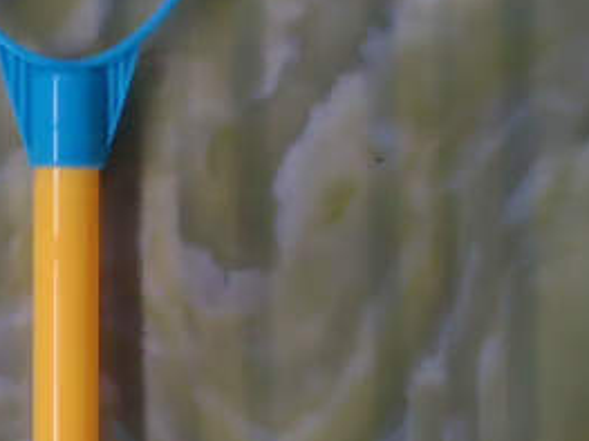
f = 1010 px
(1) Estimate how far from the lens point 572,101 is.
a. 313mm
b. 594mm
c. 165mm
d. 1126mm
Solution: a. 313mm
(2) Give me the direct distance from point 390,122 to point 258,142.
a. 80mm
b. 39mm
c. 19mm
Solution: b. 39mm
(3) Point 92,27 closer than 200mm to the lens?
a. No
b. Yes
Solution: a. No
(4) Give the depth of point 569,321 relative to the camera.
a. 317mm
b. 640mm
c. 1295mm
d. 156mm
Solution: a. 317mm
